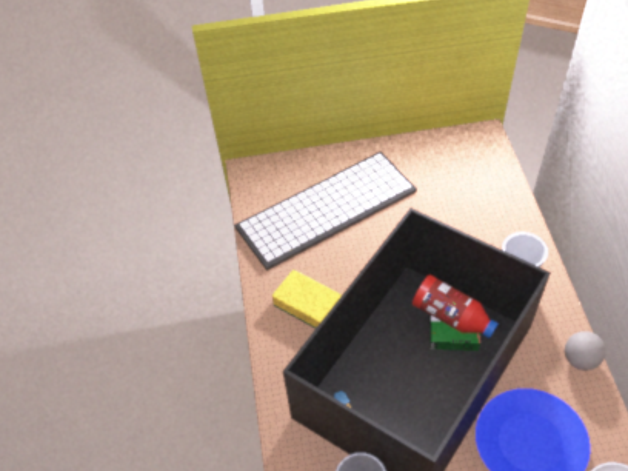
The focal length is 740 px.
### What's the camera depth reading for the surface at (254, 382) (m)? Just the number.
1.27

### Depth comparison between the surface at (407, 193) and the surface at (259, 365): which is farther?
surface at (407, 193)

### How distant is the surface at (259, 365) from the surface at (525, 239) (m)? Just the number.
0.53

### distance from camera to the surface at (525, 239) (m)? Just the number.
1.32

